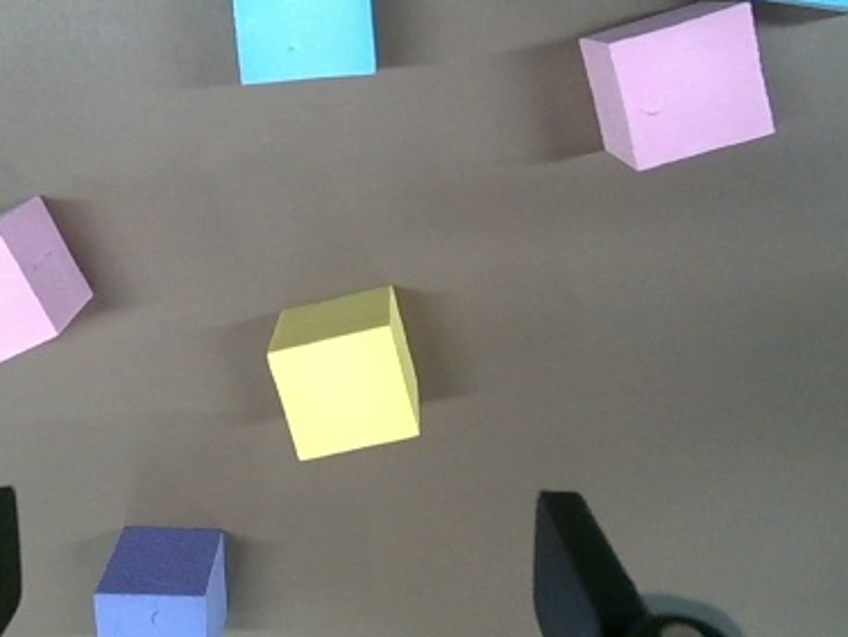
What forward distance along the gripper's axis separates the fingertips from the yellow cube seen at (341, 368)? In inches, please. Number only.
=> 10.2
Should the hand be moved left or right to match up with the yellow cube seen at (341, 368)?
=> right
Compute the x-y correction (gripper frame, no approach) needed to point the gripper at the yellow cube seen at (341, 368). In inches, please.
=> right 0.6; down 1.5
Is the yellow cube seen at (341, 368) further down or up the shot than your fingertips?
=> up
